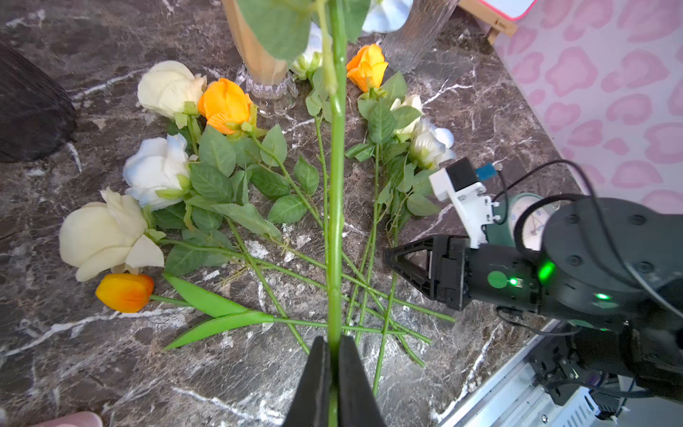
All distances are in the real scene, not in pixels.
**Question:** Straight-line distance, pixel (549,280) to pixel (298,344)?
**Answer:** roughly 24.8 centimetres

**Question:** From this vantage point, how far off is pixel (587,222)?
**Answer:** roughly 16.3 centimetres

**Question:** Relative to pixel (549,280), how far back does pixel (423,207) sit?
**Answer:** roughly 18.0 centimetres

**Question:** Under 65 centimetres from the camera, pixel (298,344)? True or false?
**Answer:** true

**Question:** how far away is pixel (156,91) from the camera in this shot
**Answer:** roughly 28.1 centimetres

**Question:** What is the distance between the camera and pixel (70,305)?
**Answer:** roughly 24.1 centimetres

